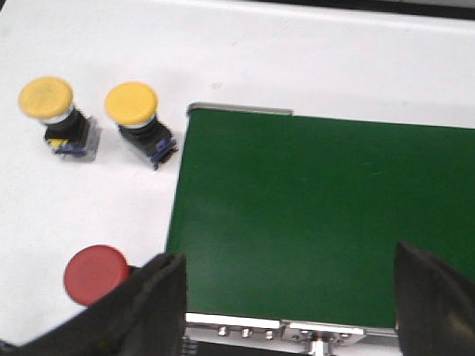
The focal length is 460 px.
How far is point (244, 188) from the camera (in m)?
0.314
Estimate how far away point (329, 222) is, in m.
0.306
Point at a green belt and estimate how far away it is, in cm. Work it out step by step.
Location: (381, 218)
Edge pixels: (373, 326), (389, 124)
Span in the image = sqrt((389 - 373)^2 + (326 - 124)^2) = 203 px
Physical span: about 14.5 cm
Depth = focal length * physical span / span in the image = 460 * 14.5 / 203 = 32.9 cm
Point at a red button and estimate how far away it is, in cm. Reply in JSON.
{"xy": [97, 274], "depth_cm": 27.9}
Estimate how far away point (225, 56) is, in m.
0.450
